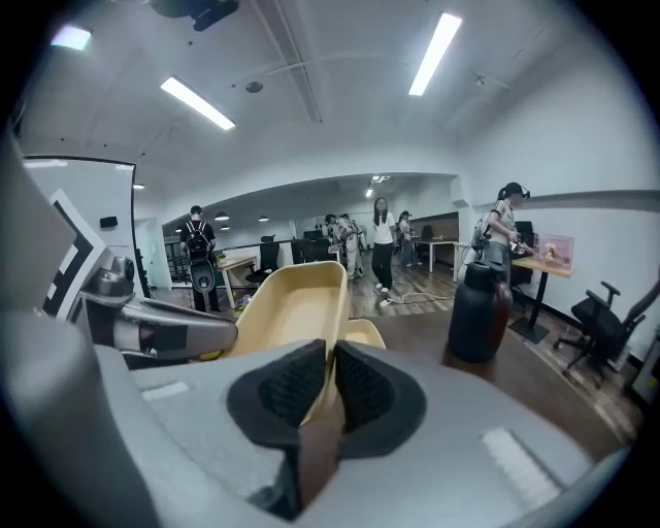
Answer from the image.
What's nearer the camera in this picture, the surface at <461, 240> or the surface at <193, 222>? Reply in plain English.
That would be the surface at <193, 222>.
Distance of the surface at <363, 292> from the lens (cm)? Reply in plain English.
It's 263 centimetres away.
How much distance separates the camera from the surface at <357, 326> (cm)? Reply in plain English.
I'd estimate 44 centimetres.
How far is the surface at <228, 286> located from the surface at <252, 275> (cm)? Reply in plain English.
50 centimetres
